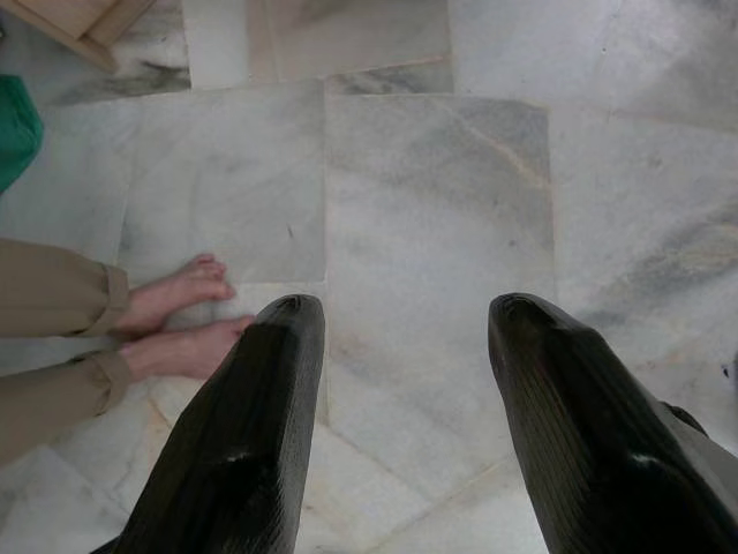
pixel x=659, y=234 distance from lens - 62.8cm
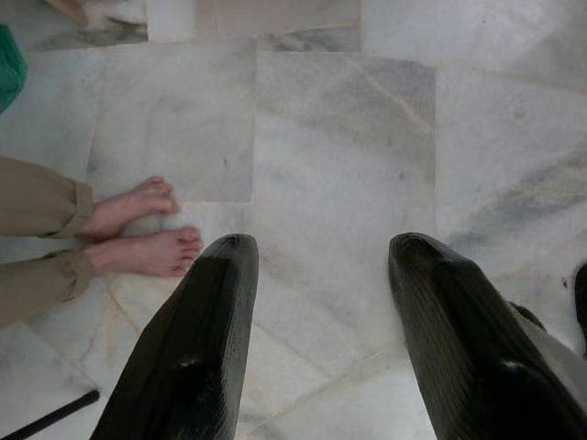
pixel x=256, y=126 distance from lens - 72.6cm
